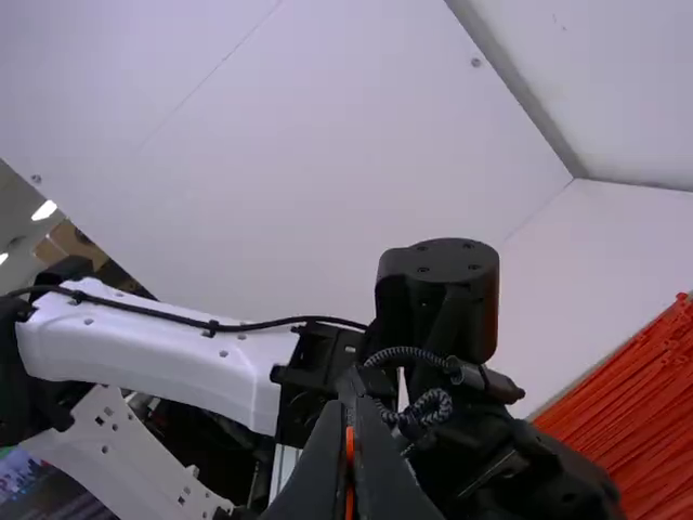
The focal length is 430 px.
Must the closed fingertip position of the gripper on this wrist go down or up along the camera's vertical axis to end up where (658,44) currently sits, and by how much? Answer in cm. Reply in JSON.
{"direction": "up", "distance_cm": 28.9}

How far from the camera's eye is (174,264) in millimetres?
820

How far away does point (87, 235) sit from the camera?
0.80 metres

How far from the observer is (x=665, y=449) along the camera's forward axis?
0.36 meters

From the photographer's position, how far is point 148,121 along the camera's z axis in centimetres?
75.4

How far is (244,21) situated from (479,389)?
737 millimetres

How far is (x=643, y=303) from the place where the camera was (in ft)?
1.64

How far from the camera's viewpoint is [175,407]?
2.00 meters

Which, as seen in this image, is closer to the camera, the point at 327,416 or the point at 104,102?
the point at 327,416

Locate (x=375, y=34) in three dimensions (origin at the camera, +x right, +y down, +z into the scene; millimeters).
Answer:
(48, -408, 746)

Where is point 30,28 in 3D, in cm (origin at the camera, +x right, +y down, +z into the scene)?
(-52.8, -39.4, 70.2)

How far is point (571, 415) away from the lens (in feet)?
1.47

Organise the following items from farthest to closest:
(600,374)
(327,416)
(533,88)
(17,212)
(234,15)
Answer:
(17,212) > (533,88) > (234,15) > (600,374) > (327,416)

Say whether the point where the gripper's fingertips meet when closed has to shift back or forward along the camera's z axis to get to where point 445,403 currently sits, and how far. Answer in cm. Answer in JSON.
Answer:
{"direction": "forward", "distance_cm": 6.1}

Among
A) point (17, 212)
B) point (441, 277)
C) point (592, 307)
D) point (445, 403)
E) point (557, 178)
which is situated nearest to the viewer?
point (445, 403)

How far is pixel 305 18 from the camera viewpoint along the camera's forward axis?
0.73m

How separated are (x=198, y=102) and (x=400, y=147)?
373 millimetres

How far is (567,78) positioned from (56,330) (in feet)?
2.47

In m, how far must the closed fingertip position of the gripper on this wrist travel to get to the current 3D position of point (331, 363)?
0.18

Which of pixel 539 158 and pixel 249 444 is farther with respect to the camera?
pixel 249 444

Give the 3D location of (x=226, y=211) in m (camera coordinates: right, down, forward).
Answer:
(-0.229, -0.101, 0.802)

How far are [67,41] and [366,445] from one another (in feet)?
2.94

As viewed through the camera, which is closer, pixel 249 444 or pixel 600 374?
pixel 600 374

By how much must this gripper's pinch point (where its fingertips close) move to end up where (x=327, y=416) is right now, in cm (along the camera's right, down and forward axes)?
(-0.5, -0.6, -1.3)

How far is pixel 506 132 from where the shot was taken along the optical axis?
0.81 metres

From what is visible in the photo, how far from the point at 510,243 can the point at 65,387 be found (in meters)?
0.76

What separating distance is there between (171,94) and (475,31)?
1.833 feet
